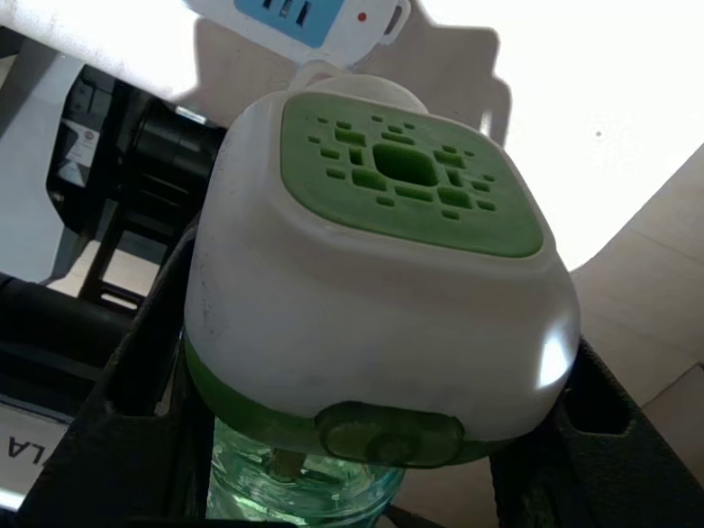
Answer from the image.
Q1. Which one is more distant from the lens: the spot at pixel (702, 263) or the spot at pixel (631, 120)? Reply in plain English.
A1. From the camera's viewpoint, the farther of the spot at pixel (702, 263) and the spot at pixel (631, 120) is the spot at pixel (702, 263).

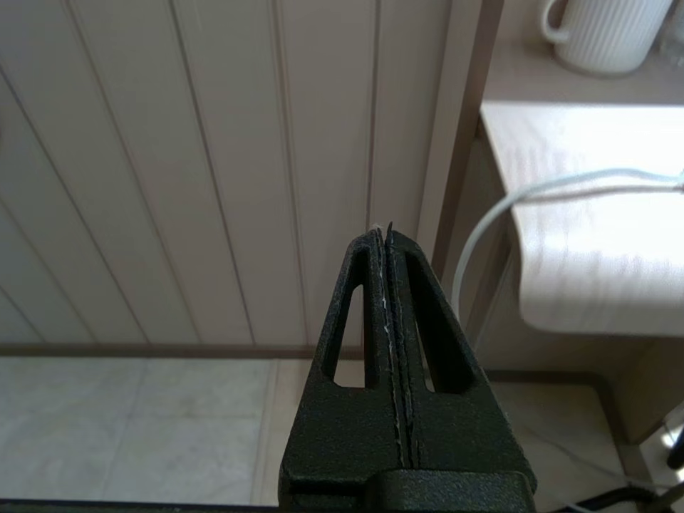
Q2. Which one is more distant from the lens: the spot at pixel (435, 55) or the spot at pixel (553, 232)? Reply in plain English.
A2. From the camera's viewpoint, the farther of the spot at pixel (435, 55) and the spot at pixel (553, 232) is the spot at pixel (435, 55).

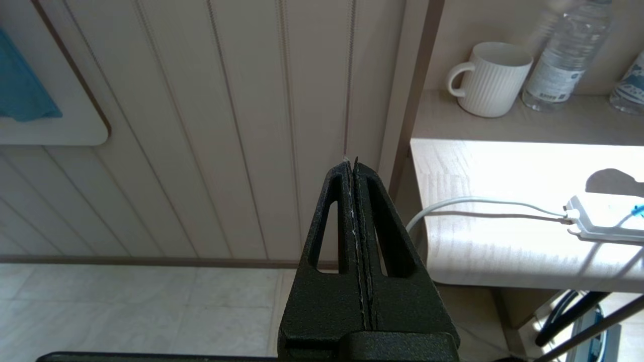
Q3. Which one is more distant from the lens: the spot at pixel (320, 147) or the spot at pixel (556, 188)? Reply in plain English.
A3. From the camera's viewpoint, the farther of the spot at pixel (320, 147) and the spot at pixel (556, 188) is the spot at pixel (320, 147).

